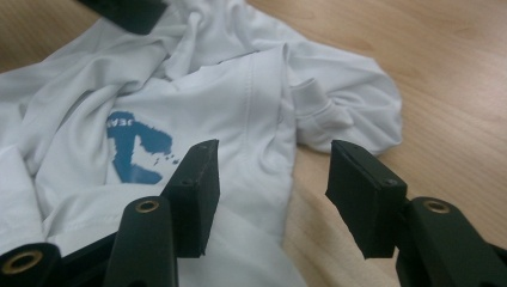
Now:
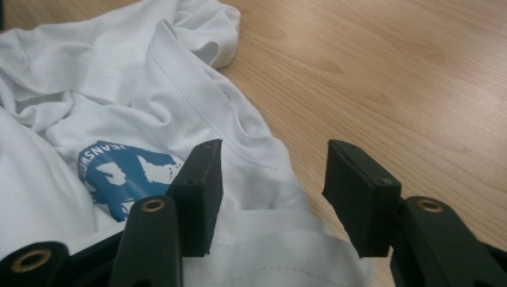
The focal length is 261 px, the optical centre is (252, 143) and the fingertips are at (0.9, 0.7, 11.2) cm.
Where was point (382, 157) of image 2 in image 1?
[417, 127]
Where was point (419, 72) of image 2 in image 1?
[449, 47]
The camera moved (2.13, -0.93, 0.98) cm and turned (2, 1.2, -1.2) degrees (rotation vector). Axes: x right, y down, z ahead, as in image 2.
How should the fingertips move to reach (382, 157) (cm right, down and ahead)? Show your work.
In image 1: (417, 127)
Lens distortion: small, but the shift is too small to rely on once the turn is undone
Depth by eye ~ 13.7 cm
Right of the camera = (x - centre x) * depth / focal length = (382 - 252) * 13.7 / 261 = 6.8 cm
Down from the camera = (y - centre y) * depth / focal length = (157 - 143) * 13.7 / 261 = 0.7 cm
Offset = (right, down, depth) - fingertips = (6.8, 0.7, 13.7) - (0.9, 0.7, 11.2) = (5.9, 0.0, 2.5) cm
Would the fingertips close on that exact spot? no
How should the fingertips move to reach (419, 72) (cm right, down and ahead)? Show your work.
In image 1: (449, 47)
Lens distortion: small
Without the rotation = (449, 47) rotated by (-2, -1.2, 1.2) degrees = (440, 63)
Parallax in x = 440 - 419 = 21 px
Pixels from centre = 440 - 252 = 188 px
Depth = (focal length * move right - pixels from centre * move ahead) / parallax = (261 * 2.13 - 188 * 0.98) / 21 = (555.93 - 184.24) / 21 = 371.69 / 21 = 17.7 cm
Right of the camera = (x - centre x) * depth / focal length = (419 - 252) * 17.7 / 261 = 11.3 cm
Down from the camera = (y - centre y) * depth / focal length = (72 - 143) * 17.7 / 261 = -4.8 cm
Offset = (right, down, depth) - fingertips = (11.3, -4.8, 17.7) - (0.9, 0.7, 11.2) = (10.4, -5.5, 6.5) cm
Would the fingertips close on that exact spot? no
